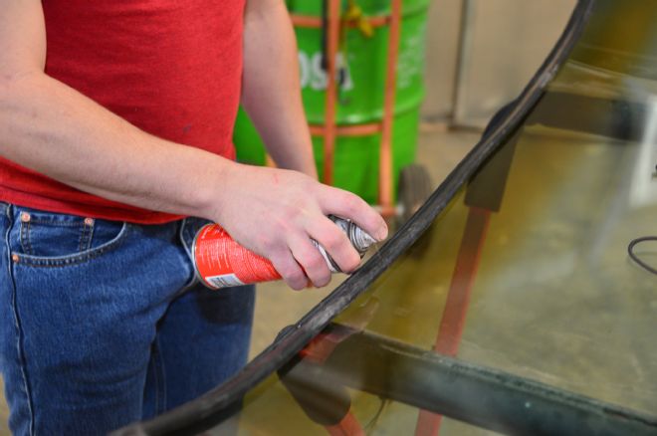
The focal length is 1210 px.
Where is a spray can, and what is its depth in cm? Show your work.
Pixel: (252, 265)
Opposite edges: (194, 263), (375, 241)
Span in the image = sqrt((375 - 194)**2 + (263 - 241)**2) = 182 px
True span ~ 18.5 cm
Depth = focal length * true span / span in the image = 1210 * 18.5 / 182 = 123.0 cm
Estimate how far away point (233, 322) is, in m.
1.555
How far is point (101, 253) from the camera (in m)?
1.317
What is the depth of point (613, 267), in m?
1.349
